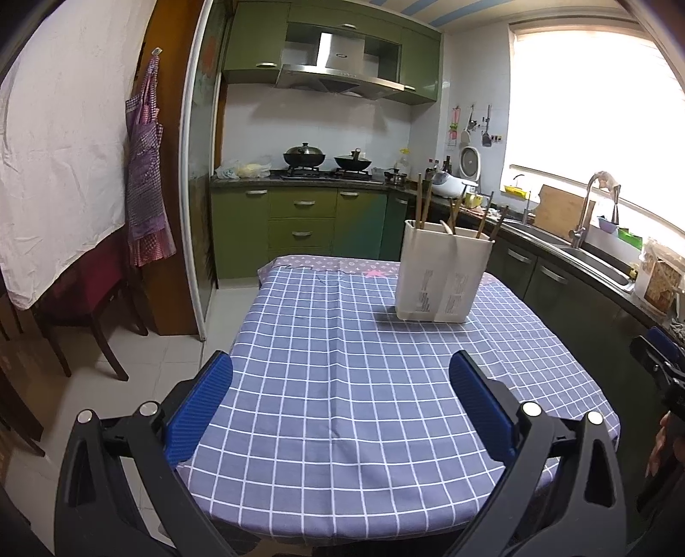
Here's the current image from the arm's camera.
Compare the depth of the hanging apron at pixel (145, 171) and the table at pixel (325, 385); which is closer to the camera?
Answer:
the table
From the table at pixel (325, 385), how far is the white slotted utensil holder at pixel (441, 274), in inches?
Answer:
around 9.5in
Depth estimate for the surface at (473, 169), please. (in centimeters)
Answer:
around 159.2cm
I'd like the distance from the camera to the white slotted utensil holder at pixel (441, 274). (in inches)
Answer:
around 15.4in
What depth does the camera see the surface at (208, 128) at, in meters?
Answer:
around 1.373m
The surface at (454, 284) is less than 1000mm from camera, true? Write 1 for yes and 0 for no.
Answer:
1
